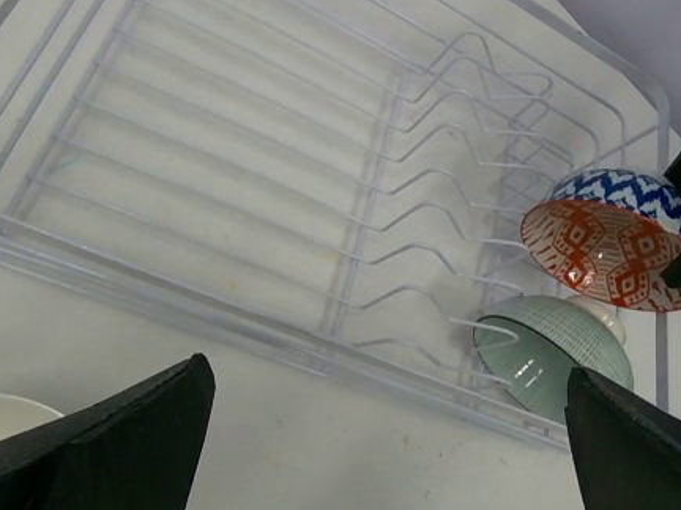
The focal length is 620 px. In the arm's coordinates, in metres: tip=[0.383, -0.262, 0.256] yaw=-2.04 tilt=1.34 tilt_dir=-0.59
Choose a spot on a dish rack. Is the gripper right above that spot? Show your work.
Dish rack: at (276, 139)
Going straight down, the gripper lands at: (209, 491)
Error right in the image ~ 0.009 m
Error up in the image ~ 0.243 m
Image right, in the arm's axes = (cos(yaw), sin(yaw)) = (cos(-2.04), sin(-2.04)) = (-0.452, -0.892)
Image up, in the arm's axes = (-sin(yaw), cos(yaw)) = (0.892, -0.452)
Move = error right * image right + error up * image up = 0.009 * (-0.452, -0.892) + 0.243 * (0.892, -0.452) = (0.213, -0.118) m
Goal = tip + move = (0.383, -0.262) + (0.213, -0.118) = (0.596, -0.380) m
Length of the move = sqrt(0.213**2 + (-0.118)**2) = 0.244 m
Lined up (within 0.02 m)? 0.244 >= 0.02, so no
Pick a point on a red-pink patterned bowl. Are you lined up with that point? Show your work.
Red-pink patterned bowl: at (609, 252)
Going straight down, the gripper lands at: (209, 491)
Error right in the image ~ 0.177 m
Error up in the image ~ 0.129 m
Image right, in the arm's axes = (cos(yaw), sin(yaw)) = (cos(-2.04), sin(-2.04)) = (-0.452, -0.892)
Image up, in the arm's axes = (-sin(yaw), cos(yaw)) = (0.892, -0.452)
Move = error right * image right + error up * image up = 0.177 * (-0.452, -0.892) + 0.129 * (0.892, -0.452) = (0.035, -0.216) m
Goal = tip + move = (0.383, -0.262) + (0.035, -0.216) = (0.418, -0.478) m
Length of the move = sqrt(0.035**2 + (-0.216)**2) = 0.219 m
Lined up (within 0.02 m)? 0.219 >= 0.02, so no
